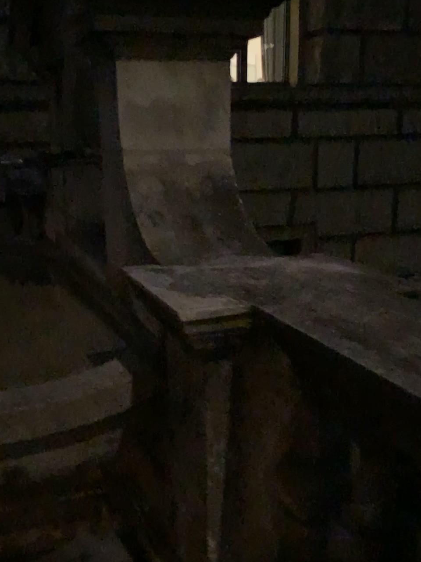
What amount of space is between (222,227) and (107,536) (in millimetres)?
1182

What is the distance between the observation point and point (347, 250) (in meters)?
2.16

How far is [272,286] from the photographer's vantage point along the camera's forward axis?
1.71 meters

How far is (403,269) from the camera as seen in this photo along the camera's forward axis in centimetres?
192

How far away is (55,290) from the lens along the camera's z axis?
13.1 ft

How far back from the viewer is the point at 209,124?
2463 millimetres

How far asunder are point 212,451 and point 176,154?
1092 millimetres

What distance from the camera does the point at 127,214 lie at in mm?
2479

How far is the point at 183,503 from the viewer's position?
1880mm

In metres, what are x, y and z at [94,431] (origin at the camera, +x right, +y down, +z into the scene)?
(-0.31, 0.40, 1.84)

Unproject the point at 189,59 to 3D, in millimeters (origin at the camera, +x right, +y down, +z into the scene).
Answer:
(-70, -743, 2401)

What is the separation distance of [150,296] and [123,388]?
271mm

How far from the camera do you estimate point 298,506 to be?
5.88 feet

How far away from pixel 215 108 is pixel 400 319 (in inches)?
50.9

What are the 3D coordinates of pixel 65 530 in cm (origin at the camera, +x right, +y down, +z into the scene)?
(-53, 90, 249)

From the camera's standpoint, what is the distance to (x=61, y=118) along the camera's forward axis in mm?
3539
